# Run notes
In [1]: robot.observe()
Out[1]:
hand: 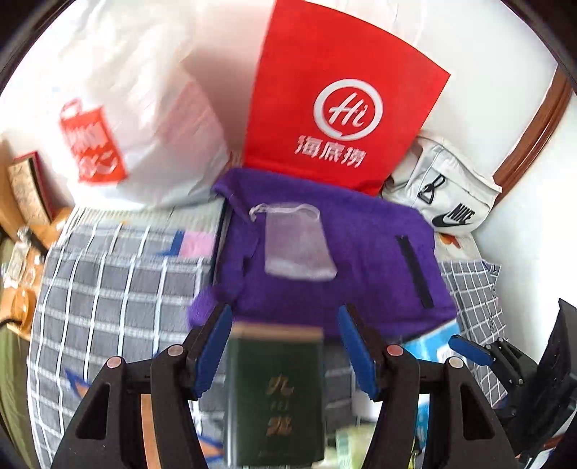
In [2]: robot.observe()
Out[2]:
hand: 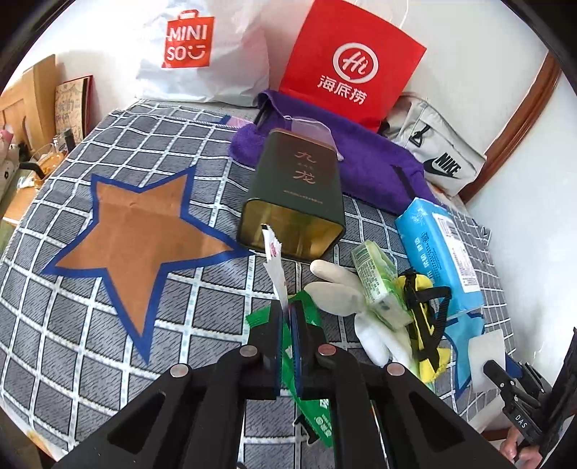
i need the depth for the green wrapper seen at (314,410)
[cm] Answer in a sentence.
Its depth is about 12.9 cm.
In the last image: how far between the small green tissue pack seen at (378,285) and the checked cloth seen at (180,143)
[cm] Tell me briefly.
Around 27.4 cm, point to point.
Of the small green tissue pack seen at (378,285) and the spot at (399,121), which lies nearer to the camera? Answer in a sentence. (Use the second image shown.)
The nearer one is the small green tissue pack seen at (378,285).
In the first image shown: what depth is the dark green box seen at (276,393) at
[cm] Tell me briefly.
Somewhere near 13.8 cm.
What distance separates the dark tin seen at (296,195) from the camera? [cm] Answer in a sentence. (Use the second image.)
I'd estimate 16.0 cm.
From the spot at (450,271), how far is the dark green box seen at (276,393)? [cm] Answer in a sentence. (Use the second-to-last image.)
They're about 39.9 cm apart.
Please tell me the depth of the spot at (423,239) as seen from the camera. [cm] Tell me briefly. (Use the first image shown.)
Maybe 32.6 cm.
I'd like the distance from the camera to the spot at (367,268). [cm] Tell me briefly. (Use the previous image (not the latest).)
Depth: 29.2 cm.
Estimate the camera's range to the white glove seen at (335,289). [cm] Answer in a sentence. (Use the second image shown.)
It's about 16.8 cm away.
